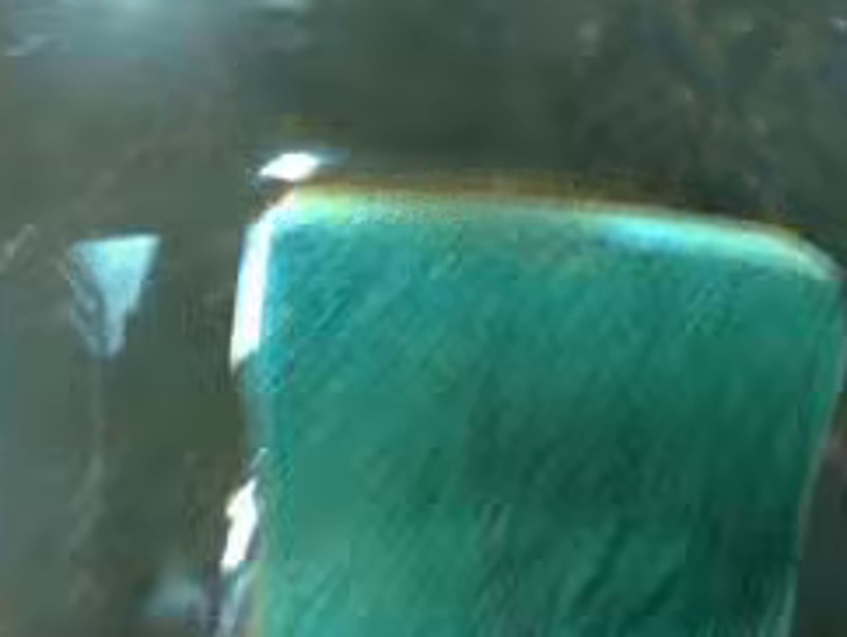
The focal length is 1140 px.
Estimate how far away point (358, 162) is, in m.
0.128
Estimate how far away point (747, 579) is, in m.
0.107
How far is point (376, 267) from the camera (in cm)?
10.1
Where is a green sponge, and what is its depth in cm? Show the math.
Position in the image: (533, 523)
Edges: (253, 514), (799, 525)
Apparent size = sqrt((799 - 253)^2 + (525 - 514)^2) = 546 px
Real size ≈ 5.1 cm
Distance = focal length * real size / apparent size = 1140 * 5.1 / 546 = 10.6 cm
